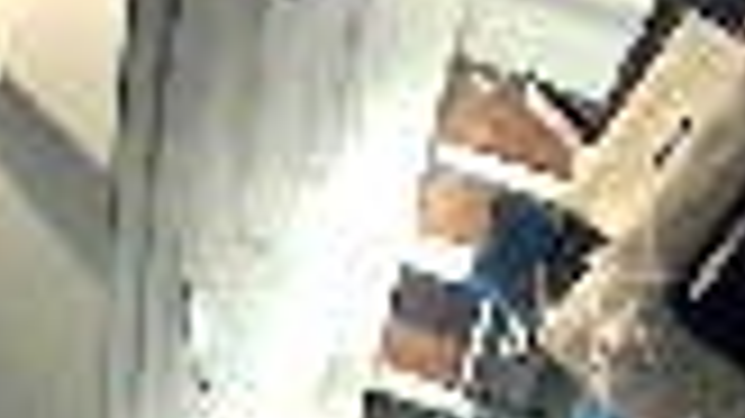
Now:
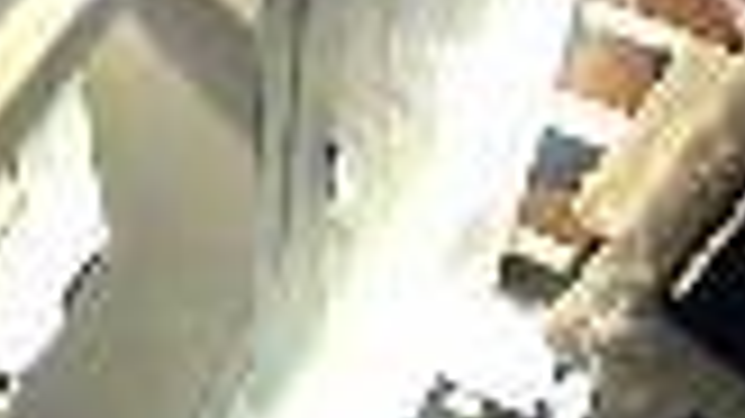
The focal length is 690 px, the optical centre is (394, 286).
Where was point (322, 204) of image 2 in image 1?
[178, 346]
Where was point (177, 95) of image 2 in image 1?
[32, 233]
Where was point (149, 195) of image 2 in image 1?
[3, 334]
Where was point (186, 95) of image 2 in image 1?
[41, 233]
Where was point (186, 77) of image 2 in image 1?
[41, 215]
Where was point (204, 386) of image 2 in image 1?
out of view
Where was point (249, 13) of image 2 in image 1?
[104, 154]
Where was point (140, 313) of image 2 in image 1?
out of view
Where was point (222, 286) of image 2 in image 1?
out of view
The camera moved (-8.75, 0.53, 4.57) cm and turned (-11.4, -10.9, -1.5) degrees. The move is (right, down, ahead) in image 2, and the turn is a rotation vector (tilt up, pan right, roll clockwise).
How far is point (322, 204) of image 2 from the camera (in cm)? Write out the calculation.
In image 1: (178, 346)
Lens distortion: small
Corrected for the turn = (178, 346) rotated by (11.4, 10.9, 1.5) degrees = (316, 204)
Shift in x = 316 - 322 = -6 px, too small to triangulate
Estimated depth: about 503.1 cm
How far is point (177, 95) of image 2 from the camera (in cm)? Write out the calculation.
In image 1: (32, 233)
Lens distortion: too large to triangulate
Estimated depth: about 403.5 cm
